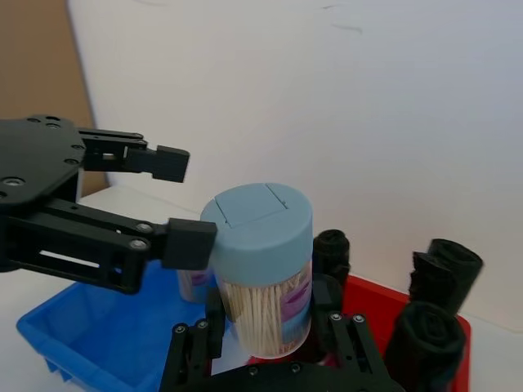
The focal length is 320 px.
Q1. how wide would u say the tub at pixel [261, 270] is
A1. The tub at pixel [261, 270] measures 4.2 centimetres across.

Q2. Along whichever side is longest, how long is the tub at pixel [261, 270]?
A2. The longest side of the tub at pixel [261, 270] is approximately 8.3 centimetres.

